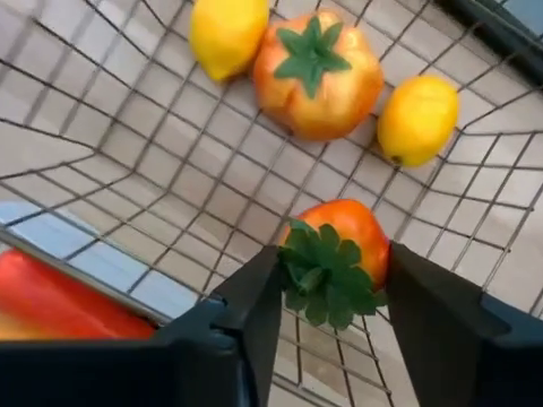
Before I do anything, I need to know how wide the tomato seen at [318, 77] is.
About 8.0 cm
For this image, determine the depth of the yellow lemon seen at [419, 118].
About 23.3 cm
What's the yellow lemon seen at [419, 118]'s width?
About 4.5 cm
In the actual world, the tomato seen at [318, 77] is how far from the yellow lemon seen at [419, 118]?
About 7.2 cm
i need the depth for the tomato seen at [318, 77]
About 21.1 cm
